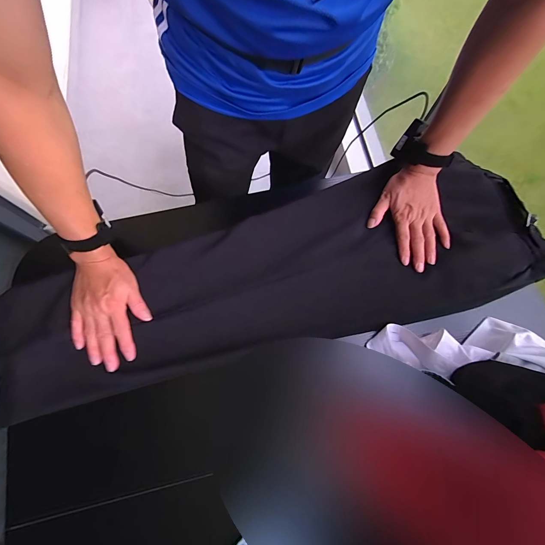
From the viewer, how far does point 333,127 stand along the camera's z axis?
1.970ft

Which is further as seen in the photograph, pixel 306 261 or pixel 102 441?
pixel 102 441

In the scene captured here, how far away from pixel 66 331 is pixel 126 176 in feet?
4.585

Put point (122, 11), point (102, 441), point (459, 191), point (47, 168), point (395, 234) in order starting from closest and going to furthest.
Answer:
point (47, 168), point (395, 234), point (459, 191), point (102, 441), point (122, 11)

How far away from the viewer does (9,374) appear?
1.389 feet

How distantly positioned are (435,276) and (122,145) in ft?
5.830

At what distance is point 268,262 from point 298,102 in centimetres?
27.9

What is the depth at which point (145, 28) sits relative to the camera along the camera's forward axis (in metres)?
1.676

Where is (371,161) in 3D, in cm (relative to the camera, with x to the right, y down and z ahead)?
(43.2, -48.2, 122.5)

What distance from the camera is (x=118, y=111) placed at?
1647 mm

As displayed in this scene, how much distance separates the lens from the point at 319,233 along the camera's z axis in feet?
1.755

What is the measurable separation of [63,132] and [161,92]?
1.707m

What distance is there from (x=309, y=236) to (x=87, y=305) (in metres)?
0.400

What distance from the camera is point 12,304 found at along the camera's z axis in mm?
457

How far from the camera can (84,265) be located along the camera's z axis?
430 millimetres

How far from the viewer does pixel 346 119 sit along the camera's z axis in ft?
2.003

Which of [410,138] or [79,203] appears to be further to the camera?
[410,138]

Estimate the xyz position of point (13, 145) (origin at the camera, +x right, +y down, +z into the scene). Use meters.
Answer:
(-0.264, -0.129, 0.283)

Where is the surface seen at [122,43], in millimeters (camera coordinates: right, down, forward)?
(-869, -1328, 1644)

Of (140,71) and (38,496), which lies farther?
(140,71)

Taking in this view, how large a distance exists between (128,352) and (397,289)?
459mm

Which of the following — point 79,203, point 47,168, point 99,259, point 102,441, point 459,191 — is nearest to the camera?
point 47,168

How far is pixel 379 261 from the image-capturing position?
1.625ft
